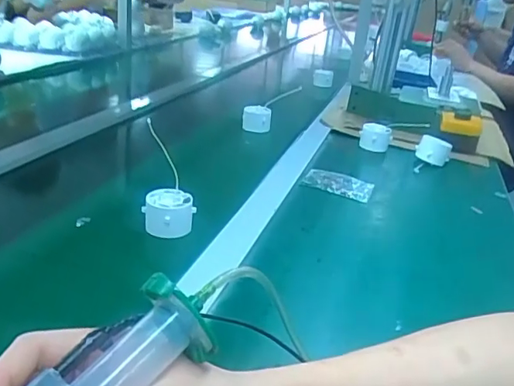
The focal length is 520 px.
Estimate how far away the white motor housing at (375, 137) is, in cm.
91.2
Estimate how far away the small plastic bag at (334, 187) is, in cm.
74.2
